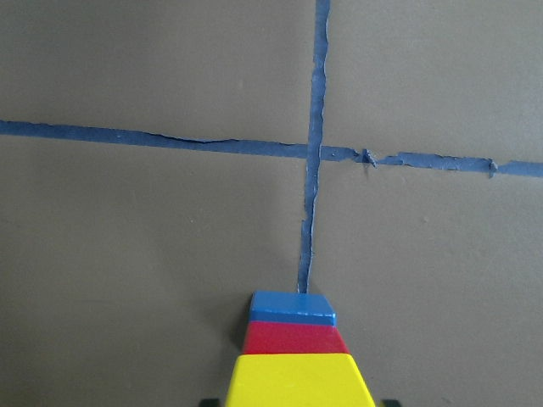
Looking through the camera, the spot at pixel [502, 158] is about 27.9 cm away.
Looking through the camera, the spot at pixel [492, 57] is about 27.9 cm away.
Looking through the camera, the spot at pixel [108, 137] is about 27.2 cm away.
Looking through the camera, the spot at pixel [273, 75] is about 27.5 cm away.
